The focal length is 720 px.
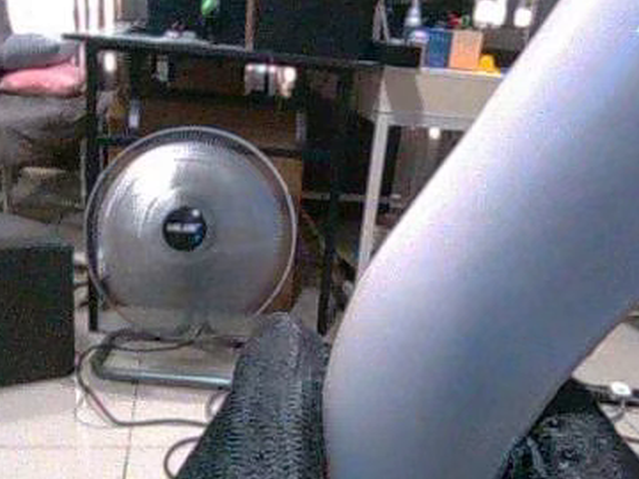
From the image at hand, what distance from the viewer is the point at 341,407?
0.070 metres

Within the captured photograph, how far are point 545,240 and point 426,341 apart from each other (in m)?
0.014

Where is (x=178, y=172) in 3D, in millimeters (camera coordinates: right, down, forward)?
(-267, -123, 1383)

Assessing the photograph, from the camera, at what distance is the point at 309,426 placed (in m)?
0.071

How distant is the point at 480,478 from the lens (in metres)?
0.066

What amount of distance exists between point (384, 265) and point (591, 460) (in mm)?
27

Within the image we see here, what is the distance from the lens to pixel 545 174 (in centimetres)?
6.3

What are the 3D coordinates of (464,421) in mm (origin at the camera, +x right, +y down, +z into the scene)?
(13, 17, 64)

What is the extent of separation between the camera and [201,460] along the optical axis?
66 mm

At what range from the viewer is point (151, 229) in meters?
1.356

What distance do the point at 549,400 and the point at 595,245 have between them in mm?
16

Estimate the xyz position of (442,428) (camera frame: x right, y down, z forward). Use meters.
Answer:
(0.011, 0.017, 0.065)

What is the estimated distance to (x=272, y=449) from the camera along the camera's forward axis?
0.066 metres

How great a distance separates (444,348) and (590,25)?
0.031 metres

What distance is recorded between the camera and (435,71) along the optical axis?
1.475 meters

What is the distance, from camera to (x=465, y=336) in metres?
0.064

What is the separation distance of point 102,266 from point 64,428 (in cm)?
32.0
